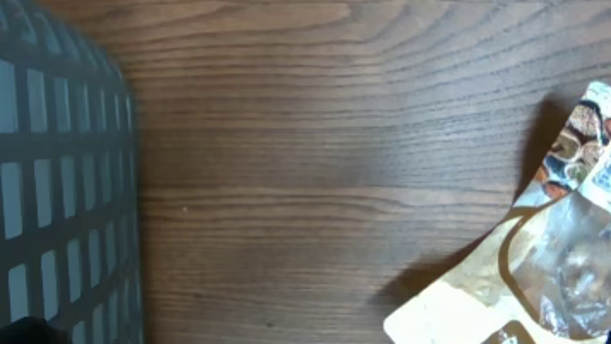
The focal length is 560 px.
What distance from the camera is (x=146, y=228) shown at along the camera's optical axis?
0.389 metres

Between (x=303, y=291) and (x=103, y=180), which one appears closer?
(x=103, y=180)

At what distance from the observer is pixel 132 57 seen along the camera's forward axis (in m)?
0.380

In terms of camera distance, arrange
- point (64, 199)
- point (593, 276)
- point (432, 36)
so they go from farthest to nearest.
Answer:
point (432, 36)
point (593, 276)
point (64, 199)

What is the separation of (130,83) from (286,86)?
106 mm

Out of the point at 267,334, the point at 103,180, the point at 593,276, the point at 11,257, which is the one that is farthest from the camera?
the point at 267,334

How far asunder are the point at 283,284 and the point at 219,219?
6.2 cm

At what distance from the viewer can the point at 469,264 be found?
346 mm

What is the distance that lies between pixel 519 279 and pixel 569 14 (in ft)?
0.575

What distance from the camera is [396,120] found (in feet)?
1.208

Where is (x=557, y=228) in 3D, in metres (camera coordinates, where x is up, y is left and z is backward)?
(-0.035, -0.157, -0.341)

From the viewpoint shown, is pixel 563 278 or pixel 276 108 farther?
pixel 276 108

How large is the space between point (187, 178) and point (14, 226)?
0.627 ft

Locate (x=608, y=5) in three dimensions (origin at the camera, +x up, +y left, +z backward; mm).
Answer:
(109, -198, -351)

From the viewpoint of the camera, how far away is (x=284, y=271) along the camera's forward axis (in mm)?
383

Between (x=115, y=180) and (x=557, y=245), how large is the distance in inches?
10.50

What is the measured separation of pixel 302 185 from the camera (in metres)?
0.377

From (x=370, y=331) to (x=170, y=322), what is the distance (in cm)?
13.9

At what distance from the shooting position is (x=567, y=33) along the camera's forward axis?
0.355 m

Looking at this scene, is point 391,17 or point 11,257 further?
point 391,17

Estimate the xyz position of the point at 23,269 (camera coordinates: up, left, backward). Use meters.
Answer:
(-0.034, 0.097, -0.196)

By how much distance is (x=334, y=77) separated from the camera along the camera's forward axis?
370 millimetres

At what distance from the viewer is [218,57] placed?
1.231ft
